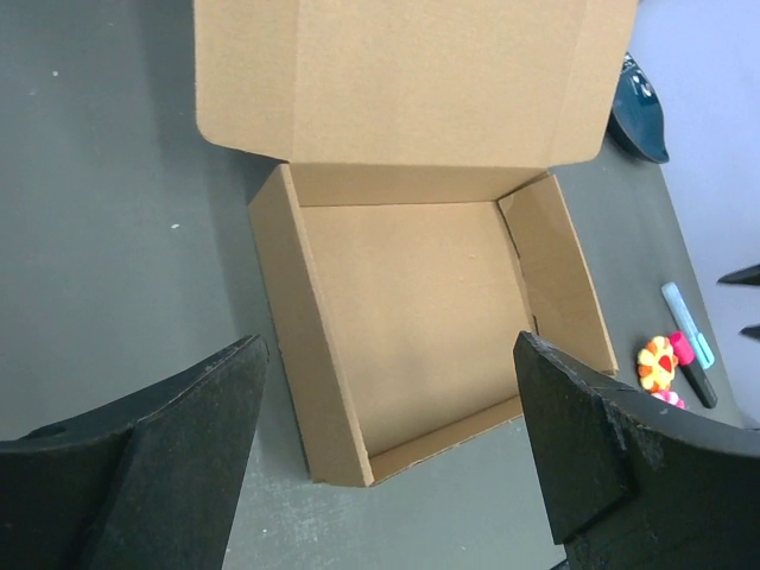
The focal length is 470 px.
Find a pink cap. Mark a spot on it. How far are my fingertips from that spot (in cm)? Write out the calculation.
Where the fingertips would meet: pixel (389, 345), depth ≈ 14.9 cm
Pink cap: pixel (682, 349), depth ≈ 55.7 cm
Forward = object depth − fingertip depth = 55.7 − 14.9 = 40.8 cm
Right of the fingertips ≈ 35.8 cm
Down from the fingertips ≈ 5.8 cm
Straight-line distance = √(forward² + right² + down²) = √(40.8² + 35.8² + 5.8²) = 54.6 cm
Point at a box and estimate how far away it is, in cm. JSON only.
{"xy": [416, 234], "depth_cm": 38.1}
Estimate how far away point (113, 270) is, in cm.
25.2
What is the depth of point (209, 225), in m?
0.29
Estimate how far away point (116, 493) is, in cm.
7.0
